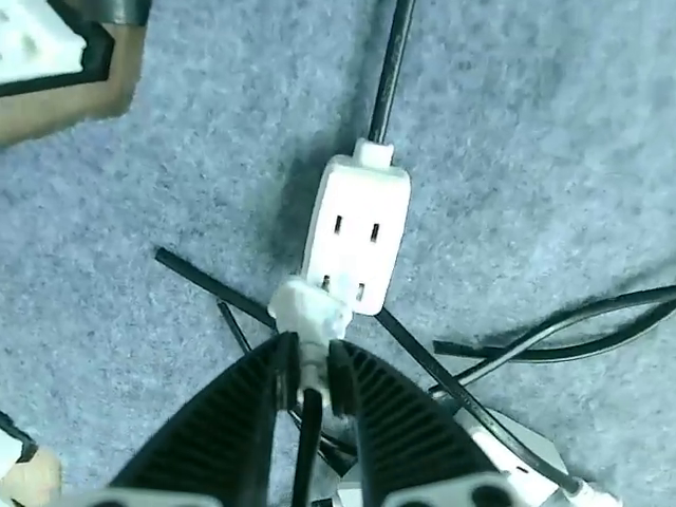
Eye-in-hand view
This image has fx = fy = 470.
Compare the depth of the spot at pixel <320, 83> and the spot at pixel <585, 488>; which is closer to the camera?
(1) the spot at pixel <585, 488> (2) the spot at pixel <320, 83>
2
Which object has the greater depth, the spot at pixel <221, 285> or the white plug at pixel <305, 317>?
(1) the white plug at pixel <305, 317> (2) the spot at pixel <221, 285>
2
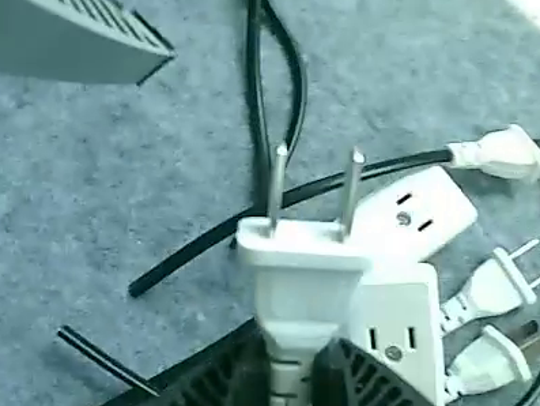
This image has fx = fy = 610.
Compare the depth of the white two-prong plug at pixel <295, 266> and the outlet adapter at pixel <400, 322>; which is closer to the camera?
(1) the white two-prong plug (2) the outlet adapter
1
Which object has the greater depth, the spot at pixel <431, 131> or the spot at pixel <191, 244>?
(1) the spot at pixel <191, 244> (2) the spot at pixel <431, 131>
2
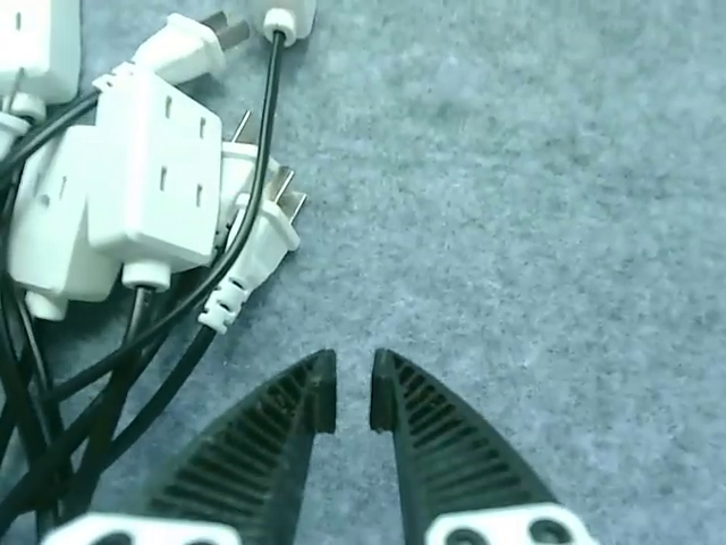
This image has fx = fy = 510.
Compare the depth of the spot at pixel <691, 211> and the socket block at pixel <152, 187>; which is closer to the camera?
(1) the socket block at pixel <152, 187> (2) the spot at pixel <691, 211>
1
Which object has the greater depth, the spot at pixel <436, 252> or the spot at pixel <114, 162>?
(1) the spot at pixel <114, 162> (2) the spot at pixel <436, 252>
2
